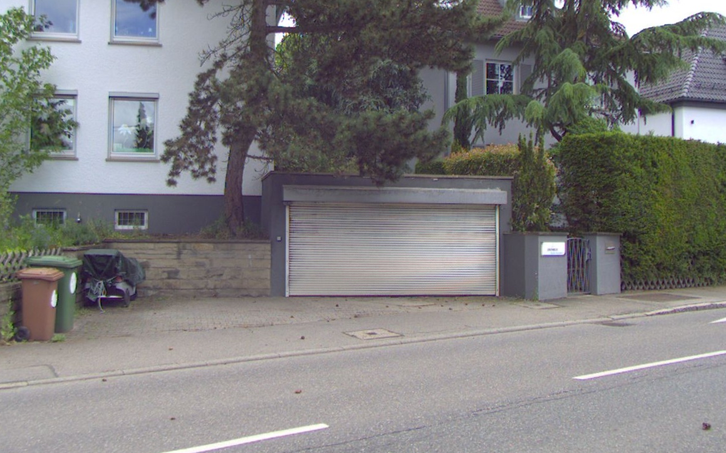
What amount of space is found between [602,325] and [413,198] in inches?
193

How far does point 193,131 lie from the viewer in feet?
39.3

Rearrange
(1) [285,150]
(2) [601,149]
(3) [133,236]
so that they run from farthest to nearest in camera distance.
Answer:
(2) [601,149] → (3) [133,236] → (1) [285,150]

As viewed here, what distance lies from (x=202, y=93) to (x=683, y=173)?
12077 mm

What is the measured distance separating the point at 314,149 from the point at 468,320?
3.78 metres

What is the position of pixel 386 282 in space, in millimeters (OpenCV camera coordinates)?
(467, 1173, 13810)

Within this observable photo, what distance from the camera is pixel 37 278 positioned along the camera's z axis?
766 centimetres

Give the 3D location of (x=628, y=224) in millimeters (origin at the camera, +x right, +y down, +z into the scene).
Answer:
(6251, -50, 15860)

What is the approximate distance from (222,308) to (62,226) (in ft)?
12.7

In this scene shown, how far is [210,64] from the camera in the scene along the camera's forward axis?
12.2 meters

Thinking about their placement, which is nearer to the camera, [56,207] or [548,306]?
[548,306]

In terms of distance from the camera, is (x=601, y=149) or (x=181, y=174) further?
(x=601, y=149)

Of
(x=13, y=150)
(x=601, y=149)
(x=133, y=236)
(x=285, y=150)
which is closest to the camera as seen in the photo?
(x=285, y=150)

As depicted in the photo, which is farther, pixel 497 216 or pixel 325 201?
pixel 497 216

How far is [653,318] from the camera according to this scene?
37.6 ft

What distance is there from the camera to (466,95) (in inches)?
765

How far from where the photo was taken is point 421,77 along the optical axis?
77.1ft

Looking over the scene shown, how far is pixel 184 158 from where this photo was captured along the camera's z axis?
11738 millimetres

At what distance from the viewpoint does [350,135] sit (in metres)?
11.4

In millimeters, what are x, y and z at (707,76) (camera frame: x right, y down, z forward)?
(16393, -7020, 32289)

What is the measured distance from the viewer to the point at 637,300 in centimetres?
1347

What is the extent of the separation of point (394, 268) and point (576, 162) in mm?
5489

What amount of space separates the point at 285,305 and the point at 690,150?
38.7ft
